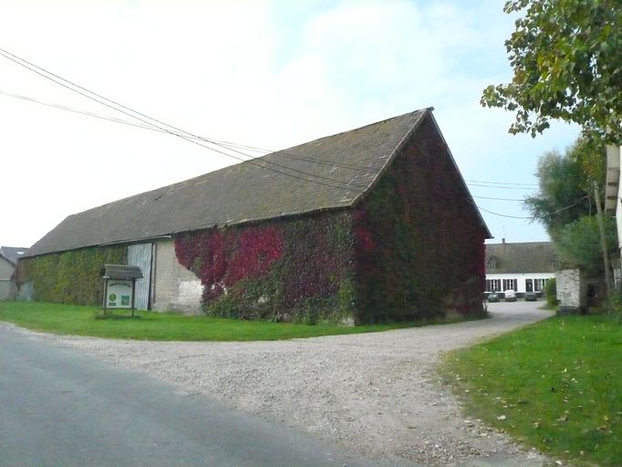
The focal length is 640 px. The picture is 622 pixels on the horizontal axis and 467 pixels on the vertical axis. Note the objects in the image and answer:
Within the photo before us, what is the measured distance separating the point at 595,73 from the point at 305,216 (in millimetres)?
16083

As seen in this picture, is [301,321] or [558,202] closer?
[301,321]

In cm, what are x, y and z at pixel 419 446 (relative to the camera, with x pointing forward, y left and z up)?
(691, -118, -230)

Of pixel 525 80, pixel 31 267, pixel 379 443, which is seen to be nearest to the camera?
pixel 379 443

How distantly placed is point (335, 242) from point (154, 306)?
13.1 metres

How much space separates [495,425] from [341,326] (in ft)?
45.9

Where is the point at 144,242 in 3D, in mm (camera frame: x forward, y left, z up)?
(33344, 8672, -451)

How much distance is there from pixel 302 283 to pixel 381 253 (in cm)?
310

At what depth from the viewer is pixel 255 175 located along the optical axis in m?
31.6

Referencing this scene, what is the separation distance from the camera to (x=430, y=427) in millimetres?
7629

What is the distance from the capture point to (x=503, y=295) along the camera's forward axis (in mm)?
66250

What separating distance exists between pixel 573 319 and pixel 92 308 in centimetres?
2446

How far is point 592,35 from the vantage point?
7.36m

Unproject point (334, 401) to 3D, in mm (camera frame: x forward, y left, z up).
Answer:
(9031, -328, -2375)

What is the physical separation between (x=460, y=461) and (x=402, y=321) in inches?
701

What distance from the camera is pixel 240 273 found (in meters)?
26.1

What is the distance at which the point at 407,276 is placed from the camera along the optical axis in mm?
24594

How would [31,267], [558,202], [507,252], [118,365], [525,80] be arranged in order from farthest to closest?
[507,252], [31,267], [558,202], [118,365], [525,80]

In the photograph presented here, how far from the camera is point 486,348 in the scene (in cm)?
1370

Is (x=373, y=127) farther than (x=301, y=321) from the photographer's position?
Yes

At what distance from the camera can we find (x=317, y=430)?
7.59m

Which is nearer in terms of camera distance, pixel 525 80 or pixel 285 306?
pixel 525 80

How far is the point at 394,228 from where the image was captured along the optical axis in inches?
957
